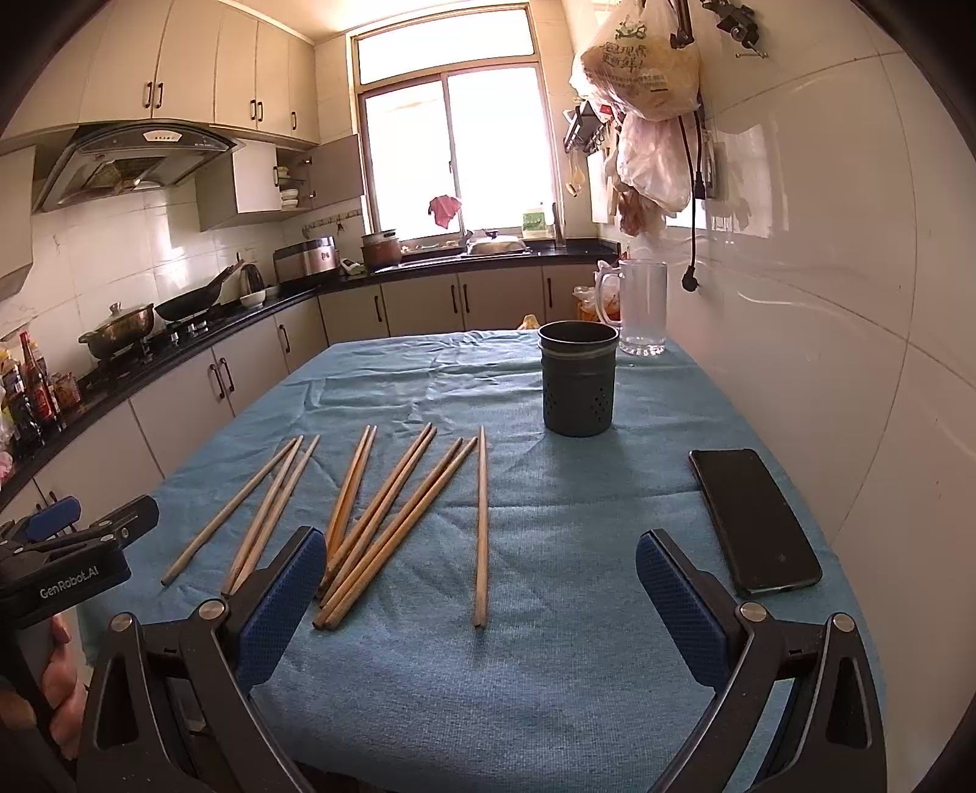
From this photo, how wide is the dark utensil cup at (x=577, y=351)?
Approximately 7 cm.

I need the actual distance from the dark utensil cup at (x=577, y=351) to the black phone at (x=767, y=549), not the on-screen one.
Approximately 23 cm.

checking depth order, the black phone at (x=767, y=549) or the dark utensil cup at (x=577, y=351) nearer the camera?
The black phone.

